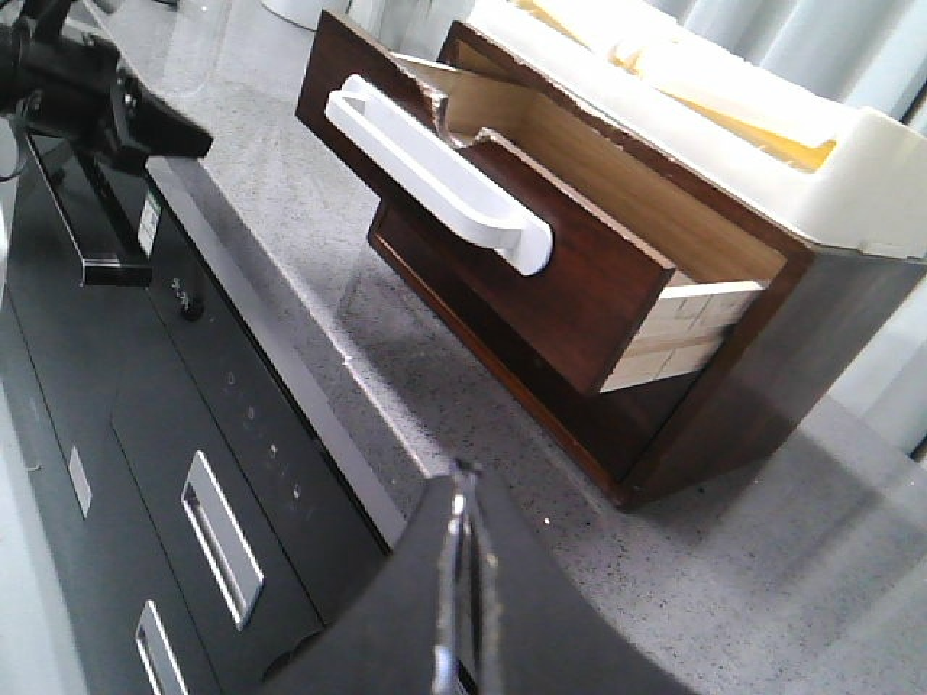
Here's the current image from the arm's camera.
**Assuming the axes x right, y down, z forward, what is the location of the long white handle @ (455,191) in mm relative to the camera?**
(-8, -80, 401)

